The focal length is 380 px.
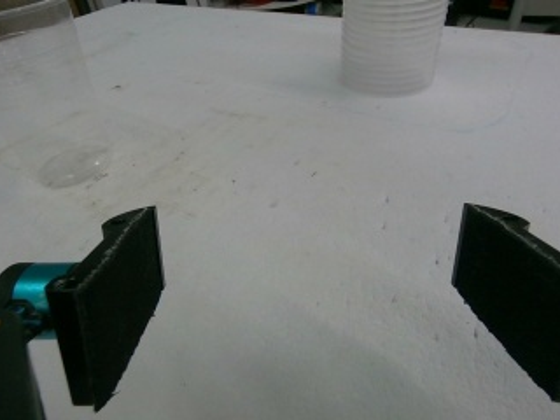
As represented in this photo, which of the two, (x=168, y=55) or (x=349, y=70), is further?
(x=168, y=55)

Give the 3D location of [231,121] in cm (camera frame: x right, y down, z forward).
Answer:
(-3.3, -6.1, 26.0)

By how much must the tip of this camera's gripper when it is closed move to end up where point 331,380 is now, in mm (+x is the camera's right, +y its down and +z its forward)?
(12, 47, 10)

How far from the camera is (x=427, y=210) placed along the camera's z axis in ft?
0.587

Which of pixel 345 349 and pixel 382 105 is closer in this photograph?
pixel 345 349

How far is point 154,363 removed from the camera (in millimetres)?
130

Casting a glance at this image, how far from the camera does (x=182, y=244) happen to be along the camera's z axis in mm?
174

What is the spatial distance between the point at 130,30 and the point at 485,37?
0.401 metres

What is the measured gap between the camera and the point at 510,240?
3.20 inches

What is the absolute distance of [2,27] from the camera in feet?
0.531

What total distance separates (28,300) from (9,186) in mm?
196

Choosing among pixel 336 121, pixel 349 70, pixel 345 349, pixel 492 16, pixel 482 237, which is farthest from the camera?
pixel 492 16

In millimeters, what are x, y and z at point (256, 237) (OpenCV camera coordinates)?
(-11, 12, 174)

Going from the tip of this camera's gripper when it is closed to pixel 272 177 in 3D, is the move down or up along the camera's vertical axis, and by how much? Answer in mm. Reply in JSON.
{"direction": "up", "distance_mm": 26}

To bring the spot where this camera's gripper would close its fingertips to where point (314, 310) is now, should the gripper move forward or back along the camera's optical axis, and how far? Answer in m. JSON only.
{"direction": "forward", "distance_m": 0.030}

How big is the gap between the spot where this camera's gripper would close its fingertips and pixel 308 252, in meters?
0.054

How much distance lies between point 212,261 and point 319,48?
0.879 ft

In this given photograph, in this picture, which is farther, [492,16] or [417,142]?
[492,16]

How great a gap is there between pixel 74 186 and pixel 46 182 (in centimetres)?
1.7

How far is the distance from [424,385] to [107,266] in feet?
0.335

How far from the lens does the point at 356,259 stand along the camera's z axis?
0.525ft

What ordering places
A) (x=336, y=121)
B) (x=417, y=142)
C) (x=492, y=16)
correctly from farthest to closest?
1. (x=492, y=16)
2. (x=336, y=121)
3. (x=417, y=142)

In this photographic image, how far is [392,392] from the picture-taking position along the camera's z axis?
11.9 cm

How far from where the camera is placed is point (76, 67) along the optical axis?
0.635 feet

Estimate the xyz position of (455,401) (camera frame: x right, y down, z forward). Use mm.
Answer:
(53, 58, 116)

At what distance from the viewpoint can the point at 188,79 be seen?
326mm

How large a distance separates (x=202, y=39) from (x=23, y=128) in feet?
0.869
